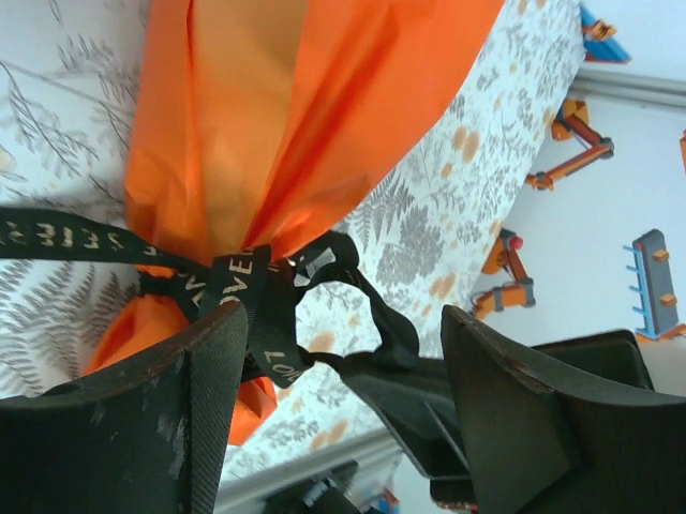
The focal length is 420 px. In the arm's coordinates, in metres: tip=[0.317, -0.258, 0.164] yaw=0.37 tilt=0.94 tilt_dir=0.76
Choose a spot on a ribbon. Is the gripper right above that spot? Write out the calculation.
Ribbon: at (252, 283)
Spot straight below the gripper: (173, 224)
Offset right in the image ≈ 0.002 m
Offset up in the image ≈ -0.012 m
Image right, in the arm's axes = (cos(yaw), sin(yaw)) = (cos(0.37), sin(0.37)) = (0.932, 0.362)
Image up, in the arm's axes = (-sin(yaw), cos(yaw)) = (-0.362, 0.932)
Move = offset right × image right + offset up × image up = 0.002 × (0.932, 0.362) + (-0.012) × (-0.362, 0.932) = (0.006, -0.010) m
New position = tip + move = (0.317, -0.258) + (0.006, -0.010) = (0.323, -0.268) m
Length of the move = √(0.006² + (-0.010)²) = 0.012 m
Lined up (within 0.02 m)? 0.012 < 0.02, so yes
